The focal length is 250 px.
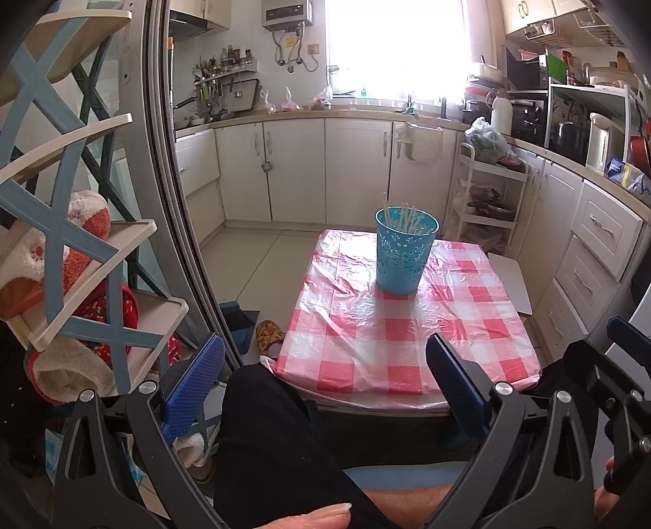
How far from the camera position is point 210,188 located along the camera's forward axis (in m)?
1.449

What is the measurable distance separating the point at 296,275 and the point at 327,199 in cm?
52.0

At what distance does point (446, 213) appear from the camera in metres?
1.348

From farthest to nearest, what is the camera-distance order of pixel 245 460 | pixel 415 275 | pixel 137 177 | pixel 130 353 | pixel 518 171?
1. pixel 518 171
2. pixel 415 275
3. pixel 137 177
4. pixel 130 353
5. pixel 245 460

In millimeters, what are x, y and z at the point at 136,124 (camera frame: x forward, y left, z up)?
(278, 312, 232)

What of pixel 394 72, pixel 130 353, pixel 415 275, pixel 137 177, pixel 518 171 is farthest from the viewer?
pixel 394 72

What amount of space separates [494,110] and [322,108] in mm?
1104

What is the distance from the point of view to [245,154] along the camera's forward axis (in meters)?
1.387

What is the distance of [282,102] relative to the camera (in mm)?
1583

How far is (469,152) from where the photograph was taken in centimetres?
97.3

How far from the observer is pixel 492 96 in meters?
0.976

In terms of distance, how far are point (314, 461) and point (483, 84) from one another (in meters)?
1.914

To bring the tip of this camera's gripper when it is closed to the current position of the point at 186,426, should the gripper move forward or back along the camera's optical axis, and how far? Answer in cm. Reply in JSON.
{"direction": "back", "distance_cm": 6.2}

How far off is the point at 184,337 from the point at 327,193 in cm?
118.9

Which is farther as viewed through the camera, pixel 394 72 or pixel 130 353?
pixel 394 72

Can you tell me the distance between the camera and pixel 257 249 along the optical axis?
1.501 meters

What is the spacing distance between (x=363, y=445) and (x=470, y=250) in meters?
0.674

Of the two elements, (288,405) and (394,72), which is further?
(394,72)

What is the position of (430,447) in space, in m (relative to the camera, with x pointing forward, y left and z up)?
(0.562, -0.327, -0.562)

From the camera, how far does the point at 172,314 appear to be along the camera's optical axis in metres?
0.369

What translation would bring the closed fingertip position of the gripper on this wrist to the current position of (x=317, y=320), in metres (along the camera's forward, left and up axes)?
(0.335, 0.011, -0.072)

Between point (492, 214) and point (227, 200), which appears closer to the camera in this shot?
point (492, 214)

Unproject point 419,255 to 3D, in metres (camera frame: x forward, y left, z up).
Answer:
(0.457, -0.184, 0.017)

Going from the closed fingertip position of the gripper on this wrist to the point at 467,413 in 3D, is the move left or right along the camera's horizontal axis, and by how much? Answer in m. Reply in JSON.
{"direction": "right", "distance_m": 0.051}

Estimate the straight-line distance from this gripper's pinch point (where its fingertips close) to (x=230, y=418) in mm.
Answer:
261

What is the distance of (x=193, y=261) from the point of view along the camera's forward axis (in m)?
0.478

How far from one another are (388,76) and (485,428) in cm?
202.7
